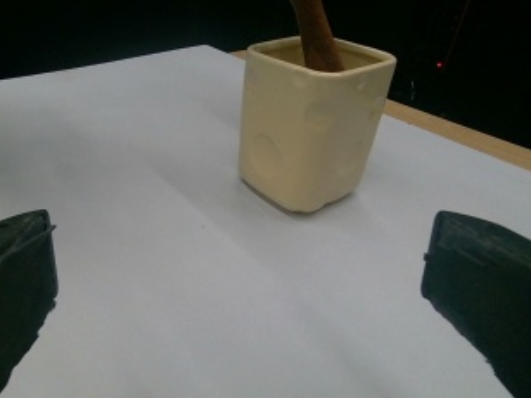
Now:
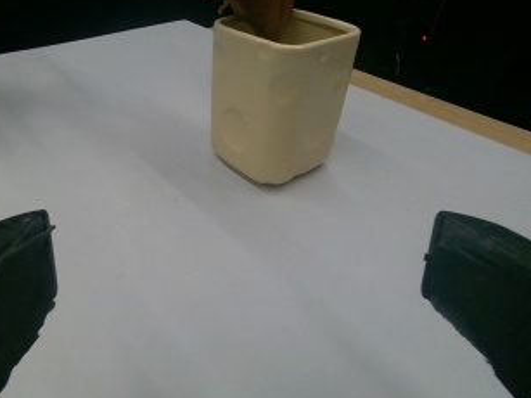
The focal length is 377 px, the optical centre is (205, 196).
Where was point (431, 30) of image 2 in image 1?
[446, 57]
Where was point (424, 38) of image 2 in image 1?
[439, 65]
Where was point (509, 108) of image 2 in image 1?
[529, 135]
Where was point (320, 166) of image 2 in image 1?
[351, 194]
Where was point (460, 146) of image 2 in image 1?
[493, 176]
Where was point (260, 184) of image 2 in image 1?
[289, 211]
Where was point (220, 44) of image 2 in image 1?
[253, 70]
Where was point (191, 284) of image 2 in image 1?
[222, 315]
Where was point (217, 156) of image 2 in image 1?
[243, 181]
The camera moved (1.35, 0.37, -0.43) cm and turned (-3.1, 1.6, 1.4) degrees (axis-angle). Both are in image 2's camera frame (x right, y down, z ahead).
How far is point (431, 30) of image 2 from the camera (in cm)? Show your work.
In image 1: (446, 57)
Lens distortion: small
With the camera's turn undone = (446, 57) rotated by (3.1, -1.6, -1.4) degrees = (433, 30)
Disparity in x = 433 - 431 = 2 px, too small to triangulate
Estimated depth ≈ 170.2 cm
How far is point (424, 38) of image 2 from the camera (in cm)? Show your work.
In image 1: (439, 65)
Lens distortion: small
With the camera's turn undone = (439, 65) rotated by (3.1, -1.6, -1.4) degrees = (426, 38)
Disparity in x = 426 - 424 = 2 px, too small to triangulate
Estimated depth ≈ 174.1 cm
